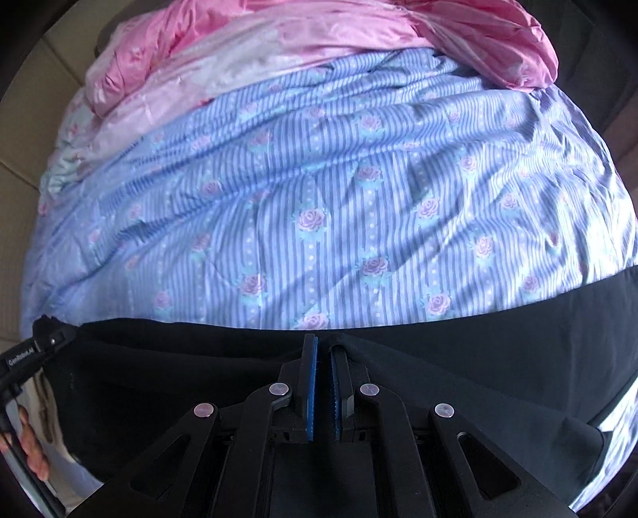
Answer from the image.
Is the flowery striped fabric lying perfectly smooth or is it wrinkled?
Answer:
Wrinkled
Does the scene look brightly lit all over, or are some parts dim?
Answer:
Bright in the middle, dim toward the edges
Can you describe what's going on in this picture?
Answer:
A black two-jawed gripper reaches in from the bottom and meets a piece of black fabric. Beyond it lies rumpled blue striped fabric with pink roses, with pink cloth bunched at the top. Part of a hand and another black device can be seen at the lower left.
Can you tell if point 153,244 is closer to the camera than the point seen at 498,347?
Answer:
No.
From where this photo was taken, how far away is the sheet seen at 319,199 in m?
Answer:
0.202
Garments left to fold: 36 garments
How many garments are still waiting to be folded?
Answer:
There are 36 garments left to fold.
